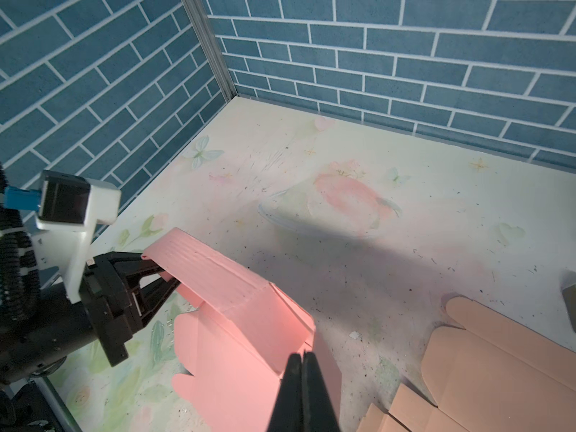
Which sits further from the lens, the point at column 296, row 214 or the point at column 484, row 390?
The point at column 296, row 214
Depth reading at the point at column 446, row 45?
40.8 centimeters
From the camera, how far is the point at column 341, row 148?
55.1 centimeters
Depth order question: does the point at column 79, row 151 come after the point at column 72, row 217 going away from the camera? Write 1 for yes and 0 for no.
1
